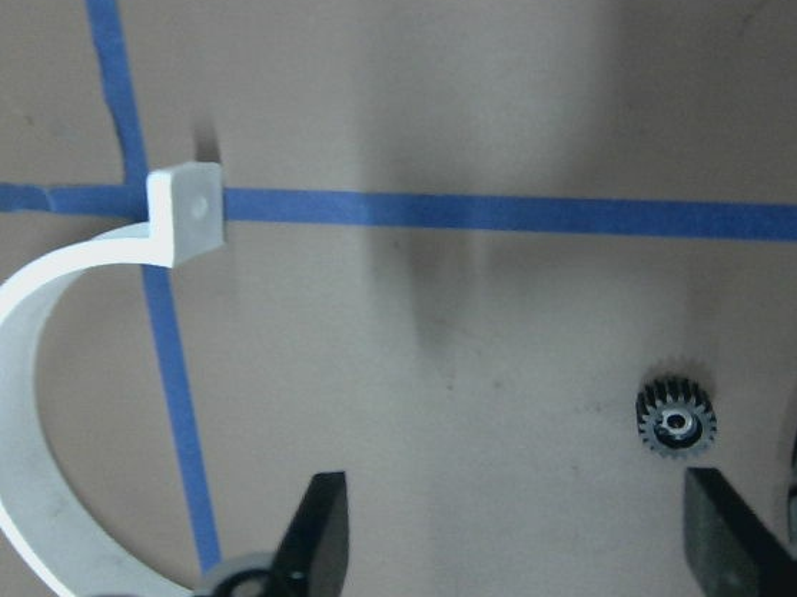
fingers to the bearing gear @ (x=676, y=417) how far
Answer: Something like 57 mm.
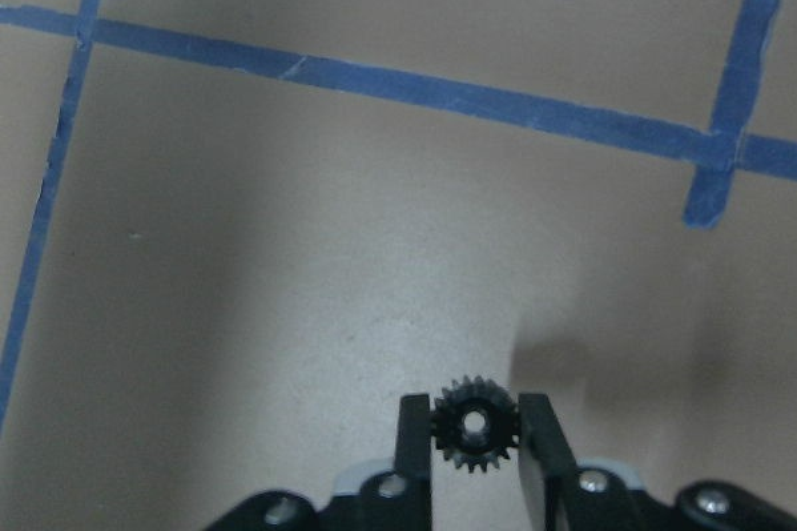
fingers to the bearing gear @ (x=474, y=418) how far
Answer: Something like 4 mm.
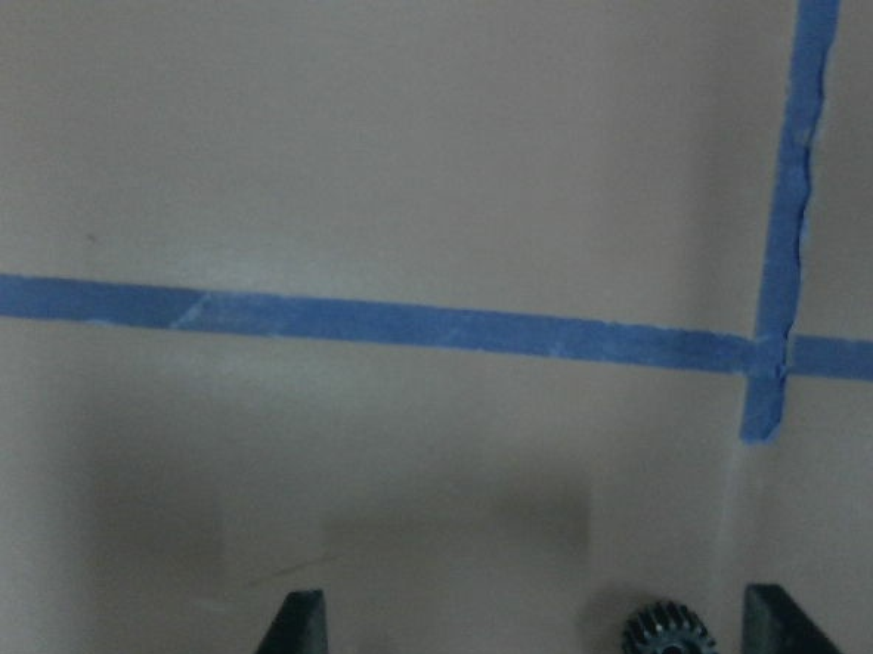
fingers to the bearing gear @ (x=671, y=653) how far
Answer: Something like 42 mm.
